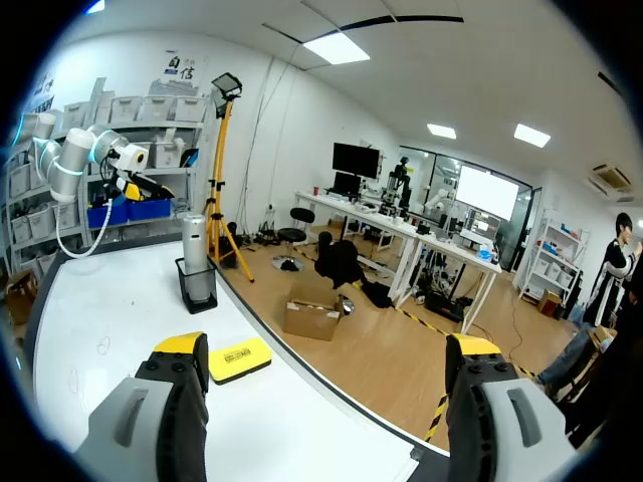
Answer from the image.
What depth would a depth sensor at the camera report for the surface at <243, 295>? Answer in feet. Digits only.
5.4
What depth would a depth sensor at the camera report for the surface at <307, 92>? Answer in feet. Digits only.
8.7
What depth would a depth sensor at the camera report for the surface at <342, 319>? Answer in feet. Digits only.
5.4
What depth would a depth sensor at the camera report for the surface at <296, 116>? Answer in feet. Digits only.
8.9
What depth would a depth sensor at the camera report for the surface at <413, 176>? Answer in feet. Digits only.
17.6
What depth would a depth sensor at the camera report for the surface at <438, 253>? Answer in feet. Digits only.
8.5
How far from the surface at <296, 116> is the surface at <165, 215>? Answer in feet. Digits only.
7.5
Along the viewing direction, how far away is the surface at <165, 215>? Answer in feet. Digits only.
4.8
